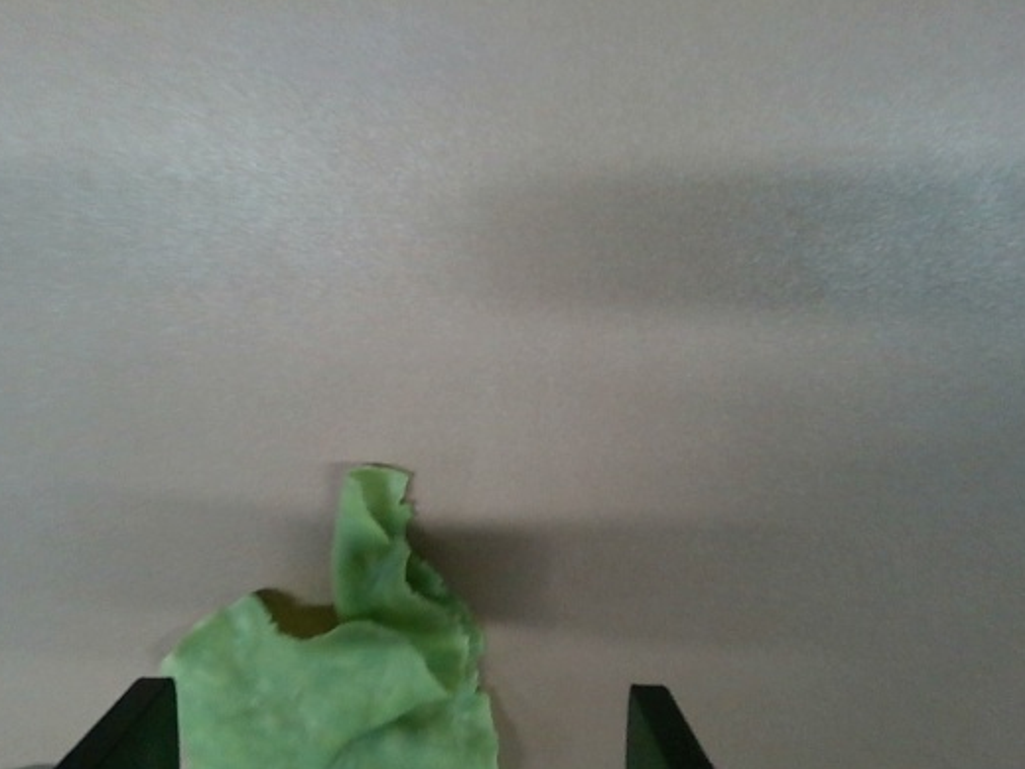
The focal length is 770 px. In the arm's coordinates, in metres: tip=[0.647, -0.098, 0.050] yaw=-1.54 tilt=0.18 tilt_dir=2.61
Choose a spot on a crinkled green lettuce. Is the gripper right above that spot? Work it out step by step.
Crinkled green lettuce: at (341, 744)
Going straight down, the gripper lands at: (428, 624)
Offset right in the picture: about -0.025 m
Offset up in the picture: about -0.039 m
Picture right, in the arm's axes = (cos(yaw), sin(yaw)) = (cos(-1.54), sin(-1.54)) = (0.031, -1.000)
Picture up, in the arm's axes = (-sin(yaw), cos(yaw)) = (1.000, 0.031)
Move = offset right * picture right + offset up * picture up = -0.025 * (0.031, -1.000) + (-0.039) * (1.000, 0.031) = (-0.040, 0.024) m
Target = tip + move = (0.647, -0.098) + (-0.040, 0.024) = (0.607, -0.074) m
Distance to move = sqrt((-0.040)^2 + 0.024^2) = 0.047 m
Lined up (within 0.02 m)? 0.047 >= 0.02, so no
